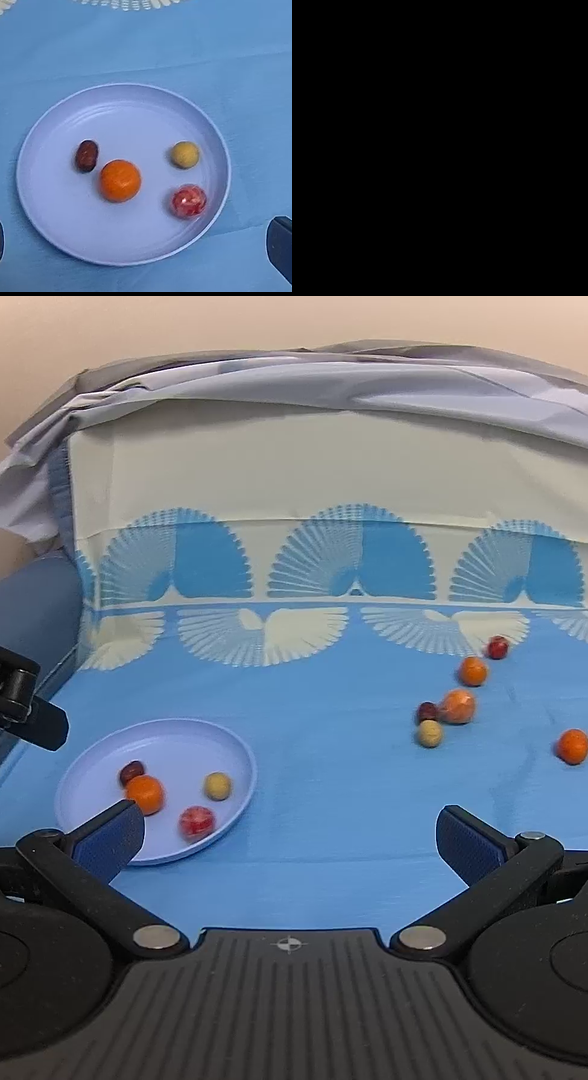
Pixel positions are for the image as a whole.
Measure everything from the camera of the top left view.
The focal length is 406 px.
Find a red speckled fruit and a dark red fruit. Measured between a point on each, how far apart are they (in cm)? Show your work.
Red speckled fruit: at (188, 200), depth ≈ 34.4 cm
Dark red fruit: at (86, 156), depth ≈ 38.1 cm
Difference in the image plane ≈ 10.0 cm
Depth difference = 38.1 - 34.4 = 3.7 cm
Distance = sqrt(difference in the image plane^2 + depth difference^2) = sqrt(10.0^2 + 3.7^2) = 10.7 cm
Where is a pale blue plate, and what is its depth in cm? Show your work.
Pixel: (41, 194)
Edges: (16, 180), (229, 170)
Span in the image = sqrt((229 - 16)^2 + (180 - 170)^2) = 213 px
Physical span ≈ 19.8 cm
Depth = focal length * physical span / span in the image = 406 * 19.8 / 213 = 37.7 cm
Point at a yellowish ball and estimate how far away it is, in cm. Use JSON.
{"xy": [184, 154], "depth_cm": 38.4}
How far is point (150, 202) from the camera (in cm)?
36.9
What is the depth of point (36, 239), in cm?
34.7
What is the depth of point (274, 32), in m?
0.516
